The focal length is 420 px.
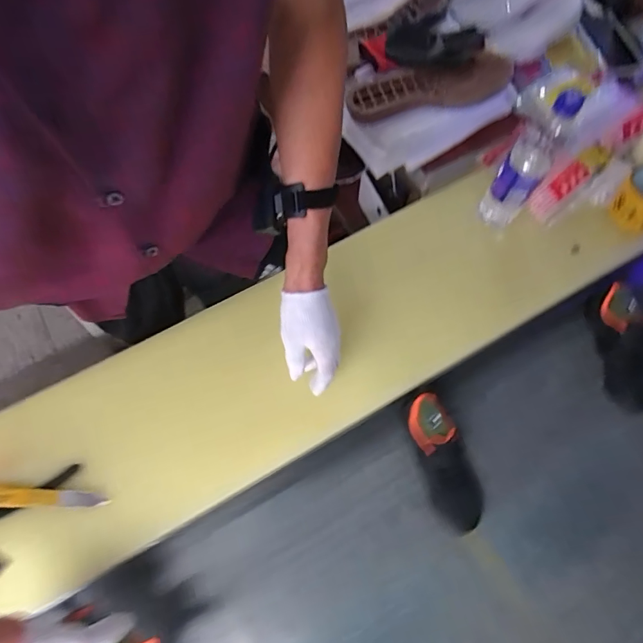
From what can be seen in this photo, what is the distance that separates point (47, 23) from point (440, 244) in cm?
63.7

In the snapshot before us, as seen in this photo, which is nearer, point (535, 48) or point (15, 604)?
point (15, 604)

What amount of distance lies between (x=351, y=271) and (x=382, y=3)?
602mm

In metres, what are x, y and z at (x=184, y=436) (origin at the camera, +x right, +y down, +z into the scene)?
(-0.232, 0.199, 0.682)

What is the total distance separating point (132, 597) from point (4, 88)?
586mm

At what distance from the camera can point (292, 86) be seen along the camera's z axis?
415mm

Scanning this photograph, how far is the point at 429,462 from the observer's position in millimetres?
595

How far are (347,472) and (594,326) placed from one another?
453 mm

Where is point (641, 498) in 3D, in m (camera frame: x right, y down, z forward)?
(0.450, 0.253, 0.582)

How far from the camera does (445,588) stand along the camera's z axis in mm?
544

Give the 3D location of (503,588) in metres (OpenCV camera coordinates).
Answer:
(0.246, 0.365, 0.544)

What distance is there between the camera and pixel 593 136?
0.770 m

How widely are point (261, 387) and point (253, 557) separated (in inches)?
10.73

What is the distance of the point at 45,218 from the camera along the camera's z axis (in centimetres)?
28.5

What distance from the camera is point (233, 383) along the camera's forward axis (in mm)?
733

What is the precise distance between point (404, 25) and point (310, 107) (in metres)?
0.545

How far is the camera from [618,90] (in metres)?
0.779

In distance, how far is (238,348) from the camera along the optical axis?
0.751 meters

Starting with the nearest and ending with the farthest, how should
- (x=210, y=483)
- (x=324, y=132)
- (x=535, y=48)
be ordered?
(x=324, y=132) → (x=210, y=483) → (x=535, y=48)

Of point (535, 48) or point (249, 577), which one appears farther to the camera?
point (535, 48)

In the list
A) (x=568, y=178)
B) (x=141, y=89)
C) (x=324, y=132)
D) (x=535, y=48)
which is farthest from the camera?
(x=535, y=48)

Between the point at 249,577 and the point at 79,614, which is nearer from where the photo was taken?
the point at 79,614

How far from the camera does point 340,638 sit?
1.708 ft
